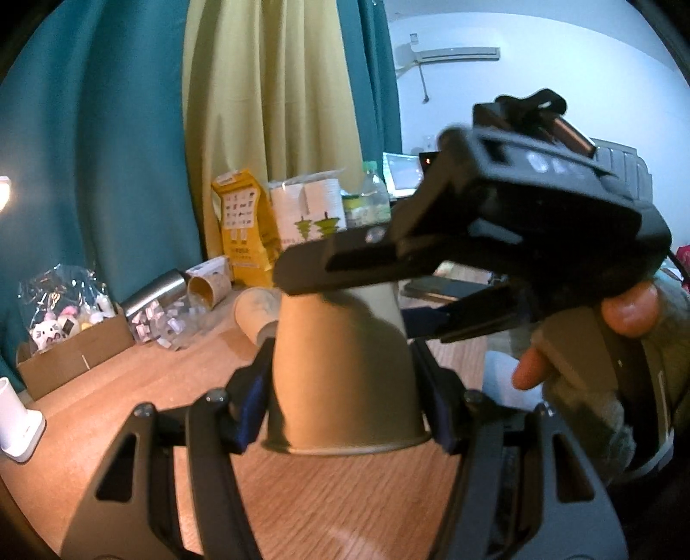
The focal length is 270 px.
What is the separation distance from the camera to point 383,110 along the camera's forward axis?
138.0 cm

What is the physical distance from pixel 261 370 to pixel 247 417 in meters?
0.020

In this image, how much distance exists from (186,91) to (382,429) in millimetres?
722

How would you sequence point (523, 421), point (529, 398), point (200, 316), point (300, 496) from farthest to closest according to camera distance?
point (200, 316)
point (529, 398)
point (300, 496)
point (523, 421)

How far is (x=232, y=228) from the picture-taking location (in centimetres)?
55.9

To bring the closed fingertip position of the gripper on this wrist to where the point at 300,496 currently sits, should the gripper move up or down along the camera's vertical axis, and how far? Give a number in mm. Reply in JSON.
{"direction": "down", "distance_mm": 117}

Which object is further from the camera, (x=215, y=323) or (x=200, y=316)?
(x=215, y=323)

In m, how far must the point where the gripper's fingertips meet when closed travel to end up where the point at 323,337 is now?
0.049

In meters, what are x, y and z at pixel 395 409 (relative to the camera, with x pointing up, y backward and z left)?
(-0.039, -0.071, -0.016)

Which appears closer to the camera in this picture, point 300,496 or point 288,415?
point 288,415

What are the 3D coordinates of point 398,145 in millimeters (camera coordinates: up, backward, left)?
(912, -1610, -379)

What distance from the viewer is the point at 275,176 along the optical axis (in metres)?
0.720

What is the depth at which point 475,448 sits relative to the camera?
0.049m

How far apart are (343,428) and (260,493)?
0.147 metres

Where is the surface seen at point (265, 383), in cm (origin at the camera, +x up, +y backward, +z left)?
(-3.6, -8.5, 2.7)

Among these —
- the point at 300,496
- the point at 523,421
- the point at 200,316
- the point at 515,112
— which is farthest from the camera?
the point at 200,316

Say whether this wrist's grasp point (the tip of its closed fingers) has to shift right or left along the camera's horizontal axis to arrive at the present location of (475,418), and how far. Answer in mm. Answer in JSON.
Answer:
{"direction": "right", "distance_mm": 37}

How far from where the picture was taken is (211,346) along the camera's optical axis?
348mm

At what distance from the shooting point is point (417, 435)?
68 millimetres

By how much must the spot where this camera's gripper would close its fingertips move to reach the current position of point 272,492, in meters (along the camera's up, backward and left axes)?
(-0.119, -0.010, 0.050)

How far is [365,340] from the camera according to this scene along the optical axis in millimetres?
84

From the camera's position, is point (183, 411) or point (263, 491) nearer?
point (183, 411)

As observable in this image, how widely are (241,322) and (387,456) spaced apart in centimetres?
24.5

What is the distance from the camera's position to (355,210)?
1.759ft

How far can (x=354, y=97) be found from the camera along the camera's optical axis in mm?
1006

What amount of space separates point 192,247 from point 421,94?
7.539ft

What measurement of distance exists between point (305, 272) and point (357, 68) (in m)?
1.384
